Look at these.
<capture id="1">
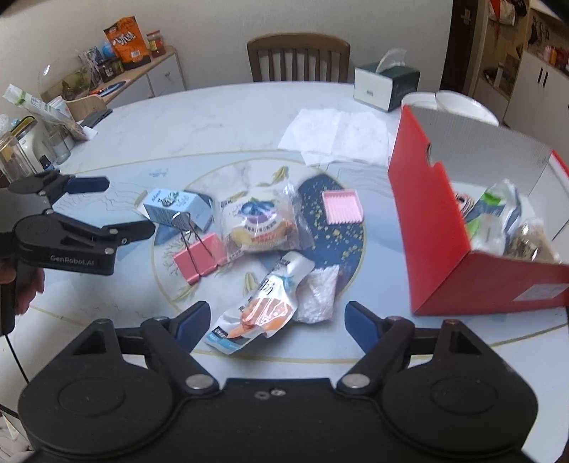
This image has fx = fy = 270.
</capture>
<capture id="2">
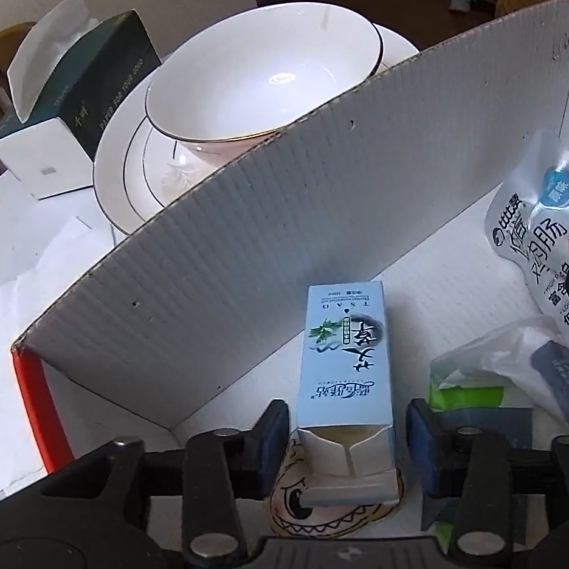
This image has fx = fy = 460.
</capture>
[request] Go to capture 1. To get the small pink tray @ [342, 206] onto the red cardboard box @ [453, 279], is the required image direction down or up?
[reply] down
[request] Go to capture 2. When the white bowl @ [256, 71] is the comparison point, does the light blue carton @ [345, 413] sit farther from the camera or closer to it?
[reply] closer
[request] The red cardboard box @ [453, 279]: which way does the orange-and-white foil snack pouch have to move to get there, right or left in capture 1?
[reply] right
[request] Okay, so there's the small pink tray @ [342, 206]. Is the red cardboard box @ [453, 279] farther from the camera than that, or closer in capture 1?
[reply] closer
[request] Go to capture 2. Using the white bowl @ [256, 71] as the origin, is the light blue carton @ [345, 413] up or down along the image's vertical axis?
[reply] down
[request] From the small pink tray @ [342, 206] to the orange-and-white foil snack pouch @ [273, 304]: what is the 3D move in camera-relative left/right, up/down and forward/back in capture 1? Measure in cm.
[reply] 7.8 centimetres left, 9.2 centimetres down, 9.3 centimetres back
